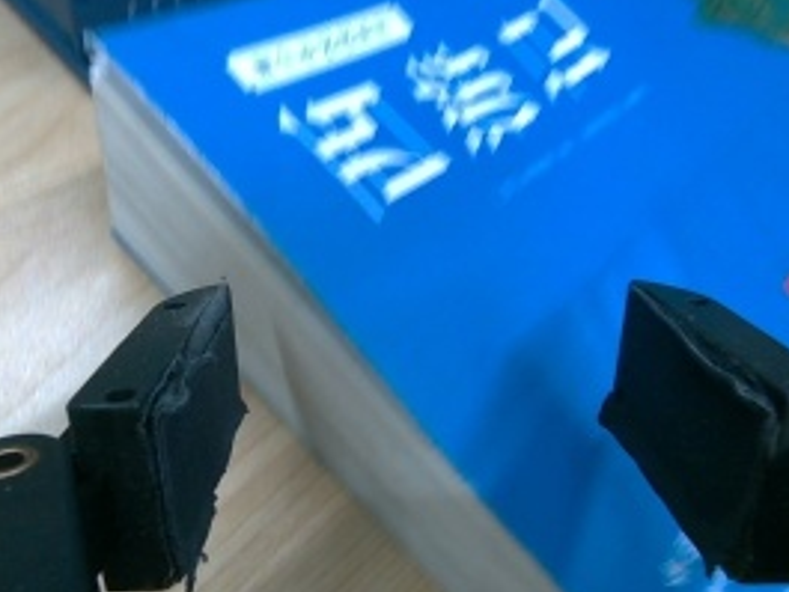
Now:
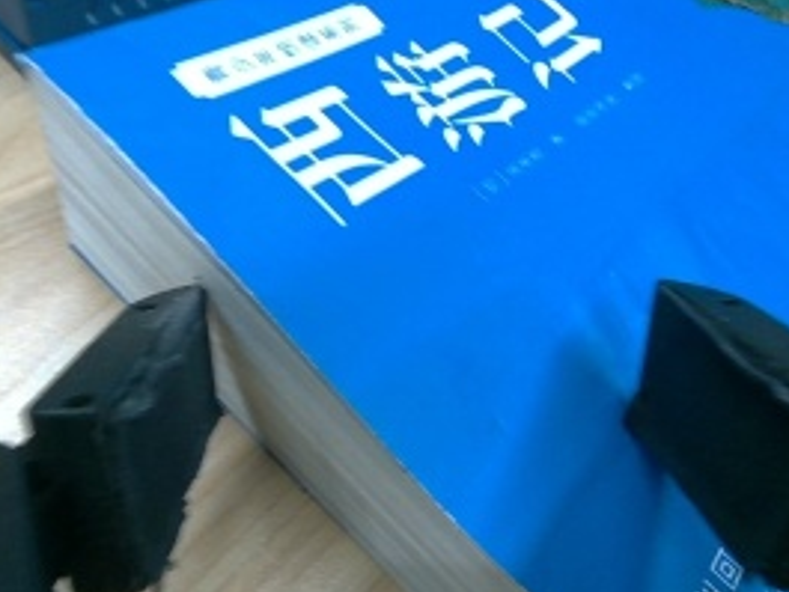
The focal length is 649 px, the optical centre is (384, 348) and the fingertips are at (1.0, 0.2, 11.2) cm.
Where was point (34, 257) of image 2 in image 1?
[78, 240]
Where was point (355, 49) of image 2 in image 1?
[387, 50]
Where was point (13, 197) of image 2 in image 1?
[56, 183]
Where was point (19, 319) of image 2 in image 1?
[68, 299]
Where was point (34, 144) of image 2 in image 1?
[75, 131]
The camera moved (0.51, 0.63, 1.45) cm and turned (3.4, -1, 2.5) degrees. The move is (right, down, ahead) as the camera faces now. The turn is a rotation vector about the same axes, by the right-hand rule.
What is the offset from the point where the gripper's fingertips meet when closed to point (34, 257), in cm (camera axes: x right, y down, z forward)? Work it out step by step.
Same point in image 1: (78, 240)
Lens distortion: small
Corrected for the turn = (78, 240) rotated by (-3.4, 1, -2.5) degrees = (90, 293)
Shift in x = 90 - 34 = 56 px
Pixels from centre = 90 - 384 = -294 px
Depth = (focal length × move right - pixels from centre × move ahead) / shift = (649 × 0.51 - (-294) × 1.45) / 56 = (330.99 - (-426.3)) / 56 = 757.29 / 56 = 13.5 cm
Right of the camera = (x - centre x) × depth / focal length = (34 - 384) × 13.5 / 649 = -7.3 cm
Down from the camera = (y - centre y) × depth / focal length = (257 - 348) × 13.5 / 649 = -1.9 cm
Offset = (right, down, depth) - fingertips = (-7.3, -1.9, 13.5) - (1.0, 0.2, 11.2) = (-8.3, -2.1, 2.3) cm
Between the fingers? no
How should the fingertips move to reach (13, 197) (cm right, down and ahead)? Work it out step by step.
Same point in image 1: (56, 183)
Lens distortion: small
Corrected for the turn = (56, 183) rotated by (-3.4, 1, -2.5) degrees = (68, 238)
Shift in x = 68 - 13 = 55 px
Pixels from centre = 68 - 384 = -316 px
Depth = (focal length × move right - pixels from centre × move ahead) / shift = (649 × 0.51 - (-316) × 1.45) / 55 = (330.99 - (-458.2)) / 55 = 789.19 / 55 = 14.3 cm
Right of the camera = (x - centre x) × depth / focal length = (13 - 384) × 14.3 / 649 = -8.2 cm
Down from the camera = (y - centre y) × depth / focal length = (197 - 348) × 14.3 / 649 = -3.3 cm
Offset = (right, down, depth) - fingertips = (-8.2, -3.3, 14.3) - (1.0, 0.2, 11.2) = (-9.2, -3.5, 3.1) cm
Between the fingers? no
